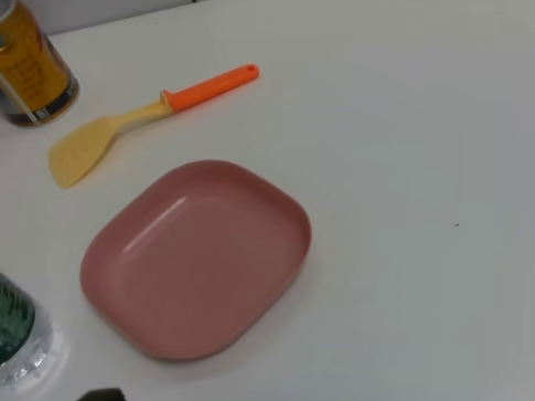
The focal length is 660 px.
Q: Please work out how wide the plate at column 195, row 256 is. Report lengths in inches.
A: 5.8in
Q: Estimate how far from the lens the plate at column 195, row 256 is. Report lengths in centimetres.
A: Approximately 46.9cm.
